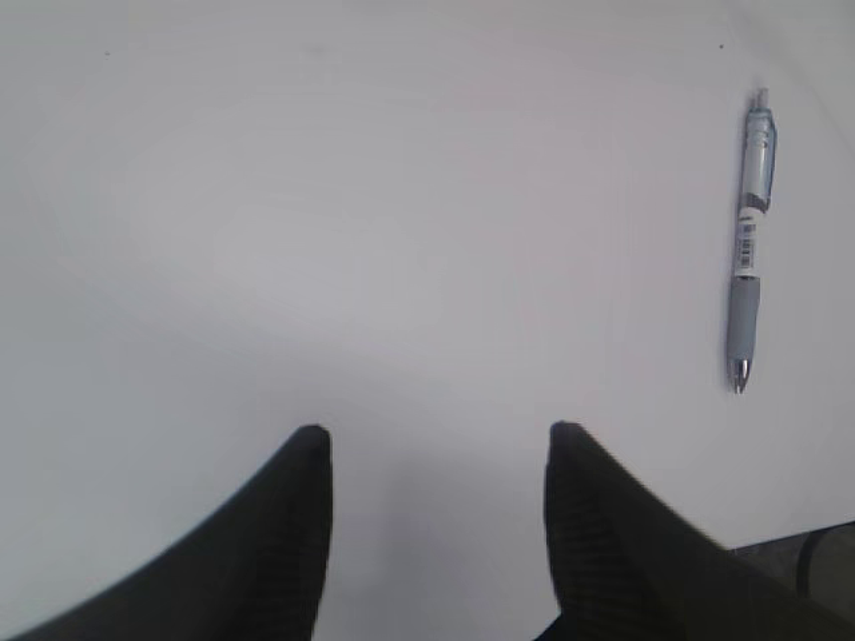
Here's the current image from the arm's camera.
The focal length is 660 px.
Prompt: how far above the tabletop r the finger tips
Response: approx. 17.6 centimeters

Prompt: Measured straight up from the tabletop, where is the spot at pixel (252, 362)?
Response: approx. 0.0 centimeters

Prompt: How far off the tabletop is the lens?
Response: approx. 29.7 centimeters

